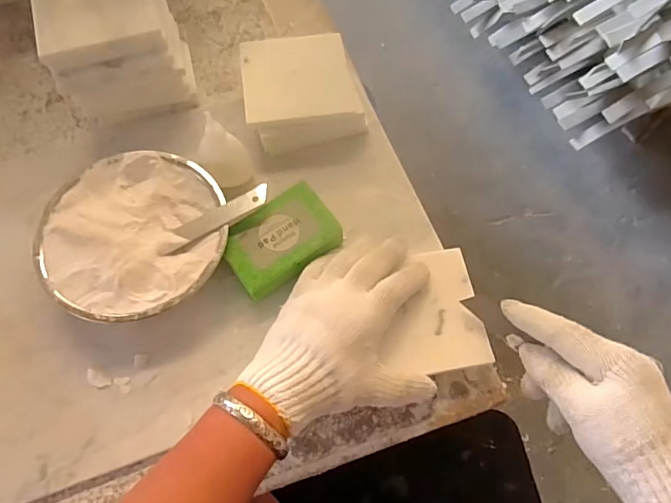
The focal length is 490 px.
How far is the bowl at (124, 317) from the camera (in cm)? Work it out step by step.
Edge pixels: (34, 235), (228, 235)
Physical size ≈ 16.2 cm
Size in pixels = 228 - 34 = 194 px
Distance = focal length · physical size / size in pixels = 490 · 16.2 / 194 = 40.9 cm
